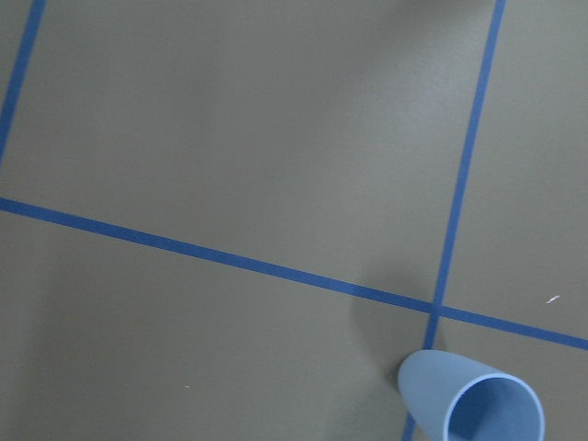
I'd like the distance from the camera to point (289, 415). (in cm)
37.9 cm

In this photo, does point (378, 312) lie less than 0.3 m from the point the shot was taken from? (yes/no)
no

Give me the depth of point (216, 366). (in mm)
369 mm

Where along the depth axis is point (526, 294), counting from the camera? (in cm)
41.9 cm

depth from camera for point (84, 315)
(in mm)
353 mm

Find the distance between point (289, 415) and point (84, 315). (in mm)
196 mm

